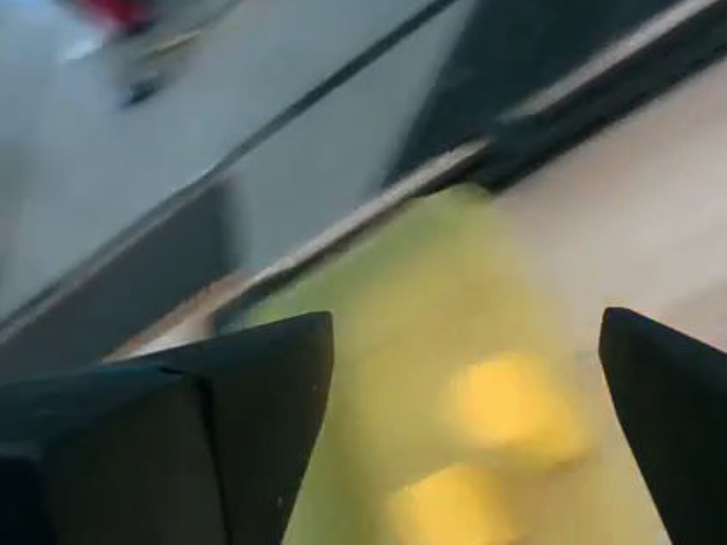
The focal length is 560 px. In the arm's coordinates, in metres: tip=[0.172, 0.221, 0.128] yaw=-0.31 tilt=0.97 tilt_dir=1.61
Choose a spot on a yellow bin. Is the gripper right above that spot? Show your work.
Yellow bin: pixel (372, 320)
Spot straight below the gripper: (605, 456)
Offset right in the image ≈ -0.112 m
Offset up in the image ≈ 0.080 m
Image right, in the arm's axes = (cos(yaw), sin(yaw)) = (cos(-0.31), sin(-0.31)) = (0.952, -0.305)
Image up, in the arm's axes = (-sin(yaw), cos(yaw)) = (0.305, 0.952)
Move = offset right × image right + offset up × image up = -0.112 × (0.952, -0.305) + 0.080 × (0.305, 0.952) = (-0.082, 0.110) m
Goal = tip + move = (0.172, 0.221) + (-0.082, 0.110) = (0.090, 0.331) m
Distance to move = √((-0.082)² + 0.110²) = 0.137 m
Lined up (within 0.02 m)? 0.137 ≥ 0.02, so no
